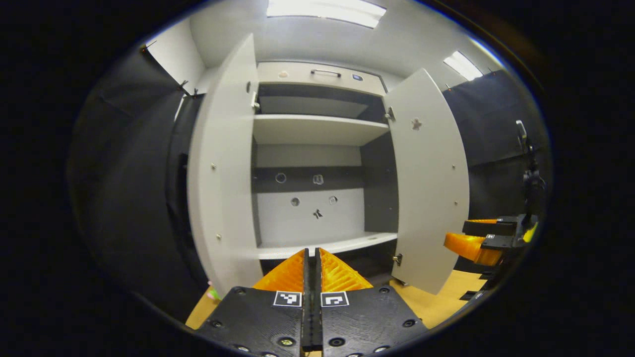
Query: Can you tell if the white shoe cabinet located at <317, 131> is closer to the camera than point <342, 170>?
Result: Yes
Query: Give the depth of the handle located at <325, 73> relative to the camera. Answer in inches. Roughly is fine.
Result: 17
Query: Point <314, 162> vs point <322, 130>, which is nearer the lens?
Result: point <322, 130>
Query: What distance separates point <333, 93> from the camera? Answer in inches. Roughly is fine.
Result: 19
